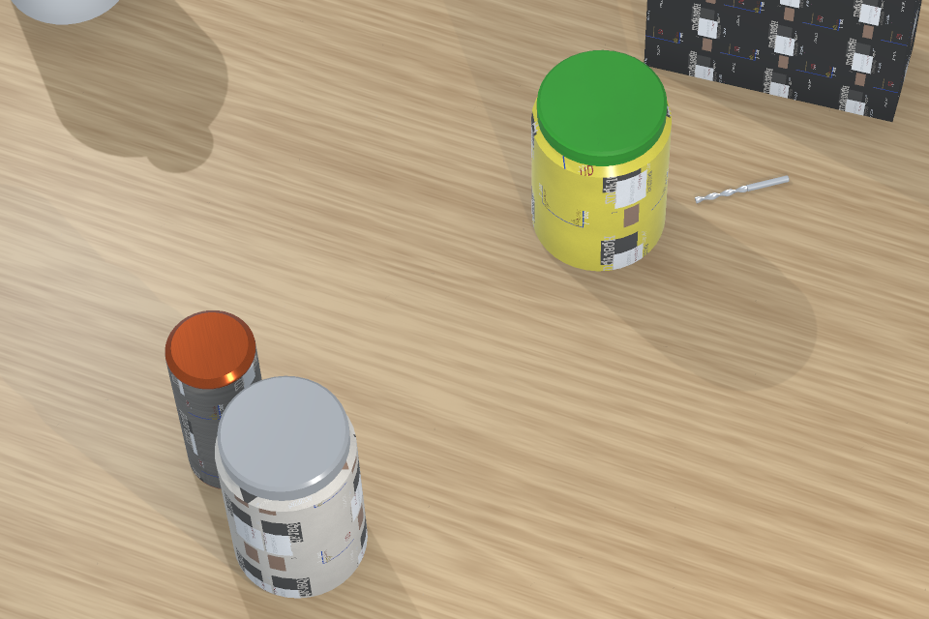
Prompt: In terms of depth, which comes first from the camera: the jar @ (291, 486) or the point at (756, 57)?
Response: The jar @ (291, 486)

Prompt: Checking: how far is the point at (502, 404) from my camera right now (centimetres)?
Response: 176 centimeters

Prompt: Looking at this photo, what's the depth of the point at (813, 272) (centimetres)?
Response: 181 centimeters

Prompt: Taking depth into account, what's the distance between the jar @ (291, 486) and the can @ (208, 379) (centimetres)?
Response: 9 centimeters

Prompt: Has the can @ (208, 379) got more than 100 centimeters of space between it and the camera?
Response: Yes

